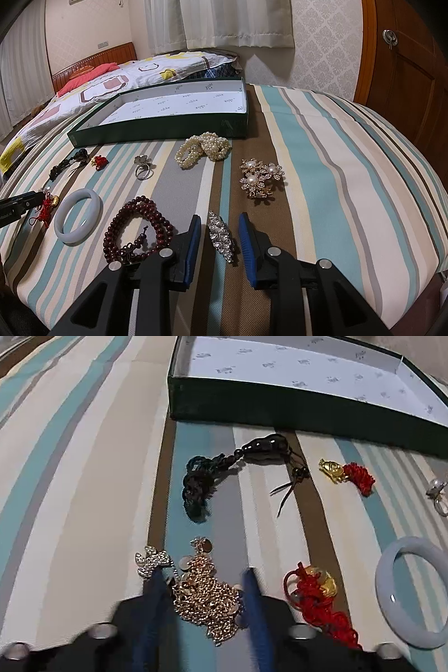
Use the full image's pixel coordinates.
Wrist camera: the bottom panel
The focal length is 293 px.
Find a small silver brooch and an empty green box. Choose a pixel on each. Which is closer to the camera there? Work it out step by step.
Small silver brooch: pixel (152, 560), depth ~ 13.6 cm
Empty green box: pixel (323, 415), depth ~ 20.2 cm
Compare the depths: 13.6 < 20.2
Closer: small silver brooch
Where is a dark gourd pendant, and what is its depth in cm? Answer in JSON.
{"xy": [252, 456], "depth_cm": 18.2}
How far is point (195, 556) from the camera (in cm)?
13.8
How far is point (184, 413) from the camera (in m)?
0.206
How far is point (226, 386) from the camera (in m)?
0.187
